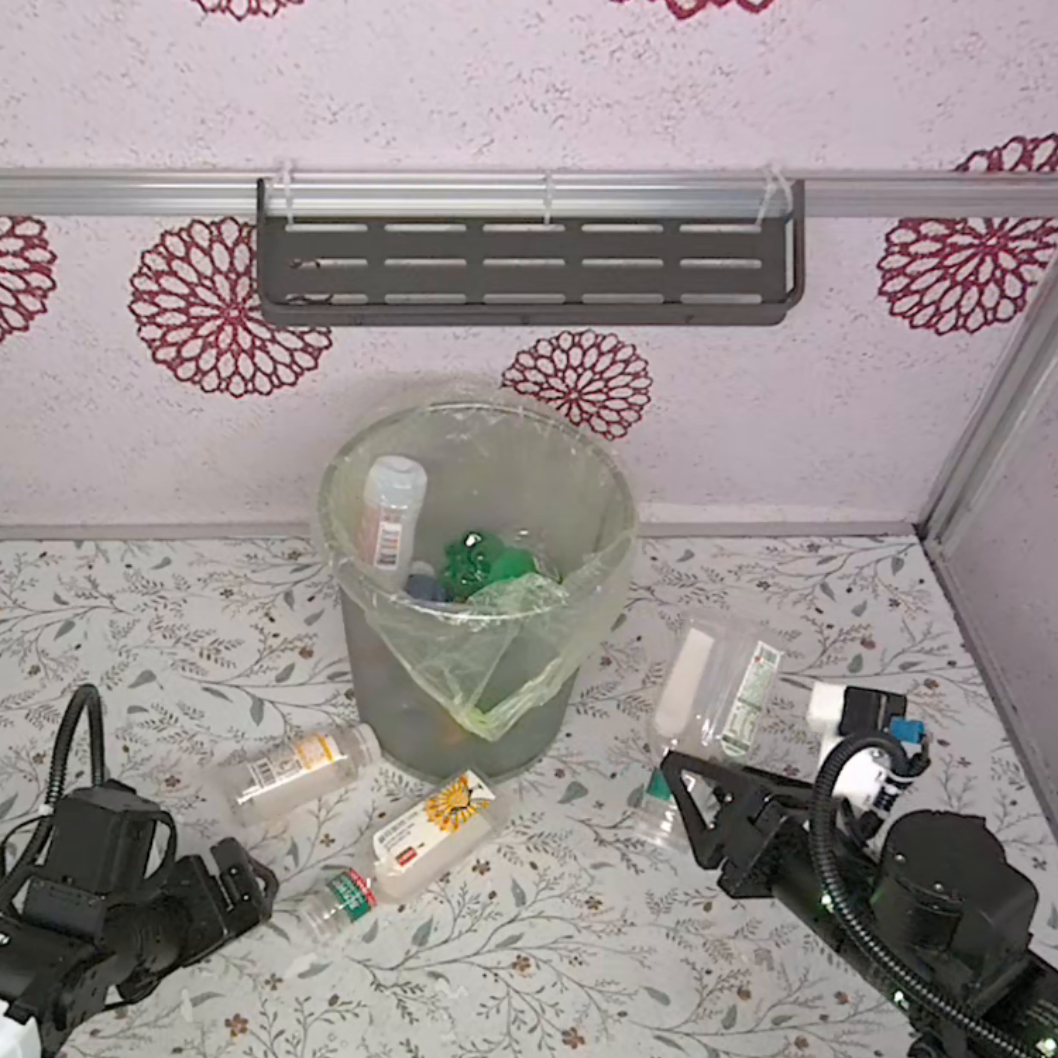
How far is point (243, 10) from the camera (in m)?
0.845
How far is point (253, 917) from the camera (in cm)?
73.9
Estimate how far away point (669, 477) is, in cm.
123.5
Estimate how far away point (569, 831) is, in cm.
98.6
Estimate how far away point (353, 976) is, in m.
0.900
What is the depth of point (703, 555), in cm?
122.7
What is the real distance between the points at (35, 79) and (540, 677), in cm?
66.0
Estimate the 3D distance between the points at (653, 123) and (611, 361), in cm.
25.4
